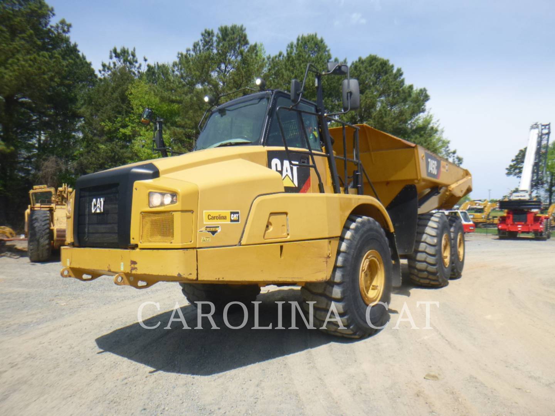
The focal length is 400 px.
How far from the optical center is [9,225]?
24.8 m

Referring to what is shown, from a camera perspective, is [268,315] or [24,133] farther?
[24,133]

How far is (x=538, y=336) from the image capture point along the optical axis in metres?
4.10

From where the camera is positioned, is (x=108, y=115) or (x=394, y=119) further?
(x=108, y=115)

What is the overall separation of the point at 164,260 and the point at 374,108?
24593 mm

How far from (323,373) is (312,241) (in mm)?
1107

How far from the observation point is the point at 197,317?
16.9ft

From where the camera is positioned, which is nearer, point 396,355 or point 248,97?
point 396,355

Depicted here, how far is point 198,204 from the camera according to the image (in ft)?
9.82

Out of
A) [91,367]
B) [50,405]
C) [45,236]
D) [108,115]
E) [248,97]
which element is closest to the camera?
[50,405]

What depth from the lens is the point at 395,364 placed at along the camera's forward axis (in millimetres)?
3449

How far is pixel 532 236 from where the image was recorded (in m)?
24.8

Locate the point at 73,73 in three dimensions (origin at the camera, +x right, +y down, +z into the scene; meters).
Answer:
(-14.91, -9.79, 29.45)

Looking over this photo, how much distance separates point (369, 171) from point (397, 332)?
284cm

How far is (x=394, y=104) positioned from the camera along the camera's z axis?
27.0m

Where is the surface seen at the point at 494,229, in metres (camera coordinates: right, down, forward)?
(17.44, 1.75, 32.44)

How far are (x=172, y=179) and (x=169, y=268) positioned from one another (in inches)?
26.6

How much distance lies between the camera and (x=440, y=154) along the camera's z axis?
3934cm

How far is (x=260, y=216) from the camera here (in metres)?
3.28

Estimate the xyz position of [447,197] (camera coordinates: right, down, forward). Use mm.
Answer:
(3580, -215, 8500)

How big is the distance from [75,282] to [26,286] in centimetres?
89

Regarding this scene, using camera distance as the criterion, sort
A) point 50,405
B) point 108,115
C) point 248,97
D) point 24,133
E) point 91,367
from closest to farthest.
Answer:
1. point 50,405
2. point 91,367
3. point 248,97
4. point 24,133
5. point 108,115

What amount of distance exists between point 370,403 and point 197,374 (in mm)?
1463
